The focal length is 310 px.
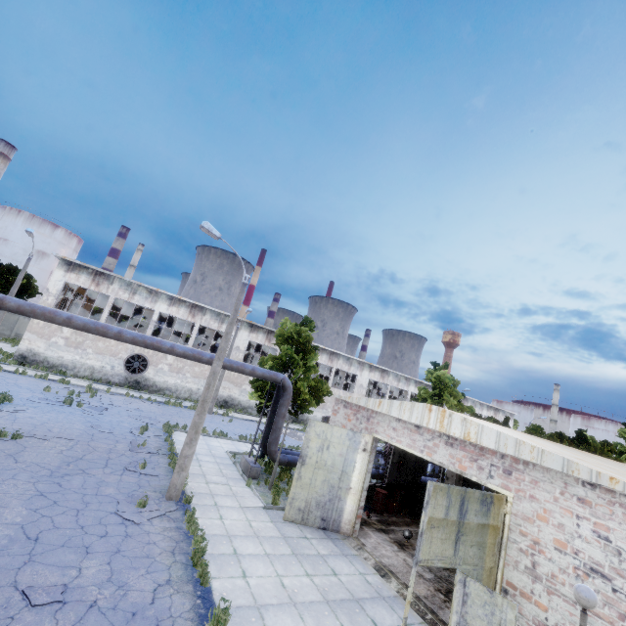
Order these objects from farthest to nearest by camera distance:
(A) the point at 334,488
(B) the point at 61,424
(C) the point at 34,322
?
1. (C) the point at 34,322
2. (B) the point at 61,424
3. (A) the point at 334,488

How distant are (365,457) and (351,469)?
2.46 ft

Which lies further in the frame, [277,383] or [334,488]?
[277,383]

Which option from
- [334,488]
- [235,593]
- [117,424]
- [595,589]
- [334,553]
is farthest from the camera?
[117,424]

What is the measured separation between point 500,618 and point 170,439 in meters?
17.1

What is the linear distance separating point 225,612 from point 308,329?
45.3ft

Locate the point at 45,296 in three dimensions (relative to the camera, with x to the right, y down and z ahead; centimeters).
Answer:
(-2368, -143, 2770)

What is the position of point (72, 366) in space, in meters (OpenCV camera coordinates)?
(-21.72, 4.82, 28.31)

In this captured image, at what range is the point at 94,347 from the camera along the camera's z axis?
2914 cm

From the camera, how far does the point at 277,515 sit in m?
12.5

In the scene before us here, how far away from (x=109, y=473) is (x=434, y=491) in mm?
11841

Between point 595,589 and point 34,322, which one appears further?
point 34,322

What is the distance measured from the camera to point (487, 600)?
269 inches

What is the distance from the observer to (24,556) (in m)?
7.04

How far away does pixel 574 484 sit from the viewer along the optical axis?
7176 mm

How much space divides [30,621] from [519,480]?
10.8m

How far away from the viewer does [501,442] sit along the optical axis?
8570 millimetres

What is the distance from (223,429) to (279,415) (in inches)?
397

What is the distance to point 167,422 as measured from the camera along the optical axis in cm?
2050

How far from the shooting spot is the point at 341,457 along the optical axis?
501 inches

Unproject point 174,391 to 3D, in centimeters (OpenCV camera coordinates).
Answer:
(-1418, 807, 3206)

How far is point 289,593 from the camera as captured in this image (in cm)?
827

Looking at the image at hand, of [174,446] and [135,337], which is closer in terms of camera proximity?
[135,337]
